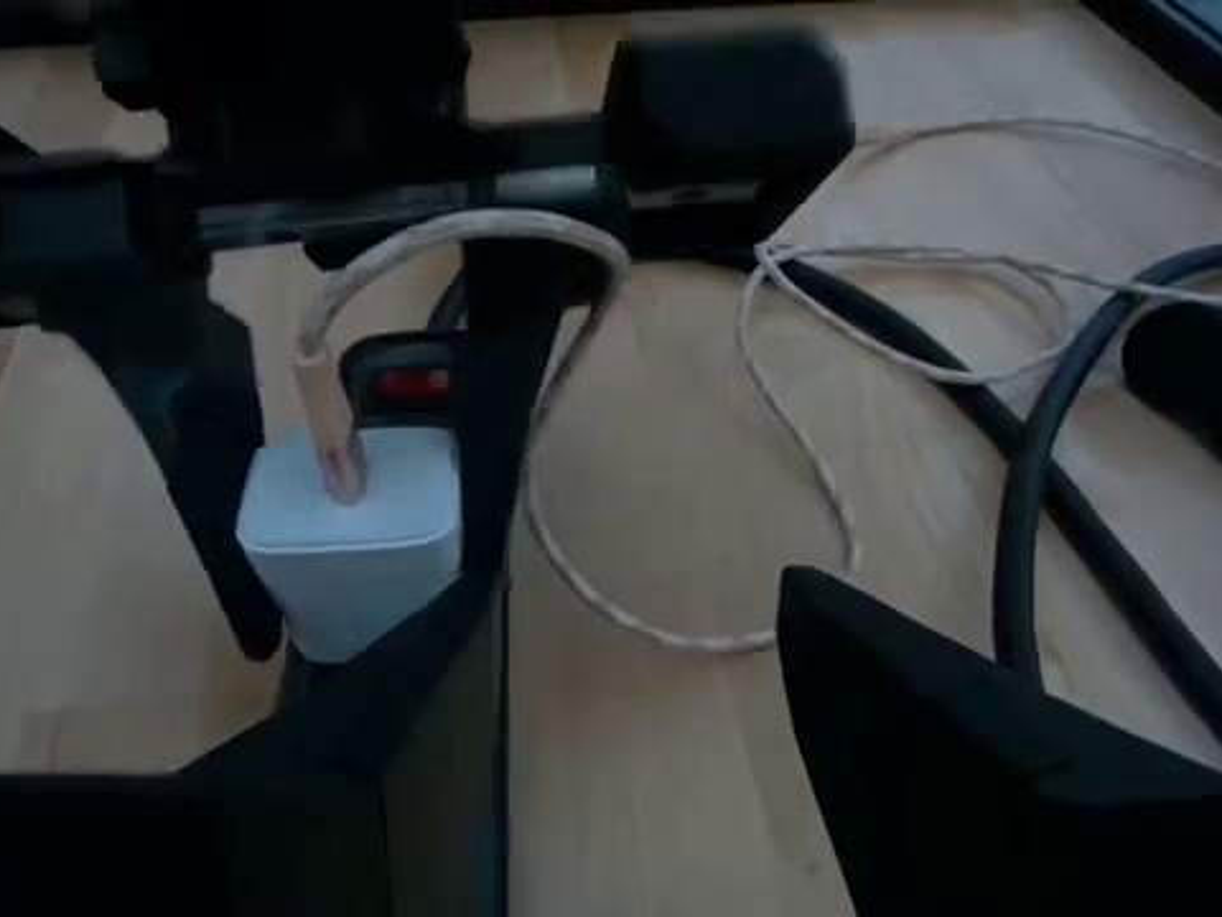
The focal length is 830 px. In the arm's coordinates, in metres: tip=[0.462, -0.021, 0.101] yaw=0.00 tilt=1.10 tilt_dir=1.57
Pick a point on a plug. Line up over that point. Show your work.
Plug: at (1192, 342)
Going straight down, the gripper lands at: (606, 843)
Offset right in the picture ~ 0.189 m
Offset up in the picture ~ 0.141 m
Picture right, in the arm's axes = (cos(yaw), sin(yaw)) = (cos(0.00), sin(0.00)) = (1.000, 0.000)
Picture up, in the arm's axes = (-sin(yaw), cos(yaw)) = (0.000, 1.000)
Move = offset right * picture right + offset up * picture up = 0.189 * (1.000, 0.000) + 0.141 * (0.000, 1.000) = (0.189, 0.141) m
New position = tip + move = (0.462, -0.021) + (0.189, 0.141) = (0.651, 0.120) m
Distance to move = sqrt(0.189**2 + 0.141**2) = 0.236 m
Already lined up (within 0.02 m)? 0.236 >= 0.02, so no
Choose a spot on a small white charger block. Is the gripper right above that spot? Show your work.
Small white charger block: at (355, 561)
Going straight down, the gripper lands at: (606, 843)
Offset right in the picture ~ -0.051 m
Offset up in the picture ~ 0.037 m
Picture right, in the arm's axes = (cos(yaw), sin(yaw)) = (cos(0.00), sin(0.00)) = (1.000, 0.000)
Picture up, in the arm's axes = (-sin(yaw), cos(yaw)) = (0.000, 1.000)
Move = offset right * picture right + offset up * picture up = -0.051 * (1.000, 0.000) + 0.037 * (0.000, 1.000) = (-0.051, 0.037) m
New position = tip + move = (0.462, -0.021) + (-0.051, 0.037) = (0.411, 0.016) m
Distance to move = sqrt((-0.051)**2 + 0.037**2) = 0.063 m
Lined up (within 0.02 m)? 0.063 >= 0.02, so no
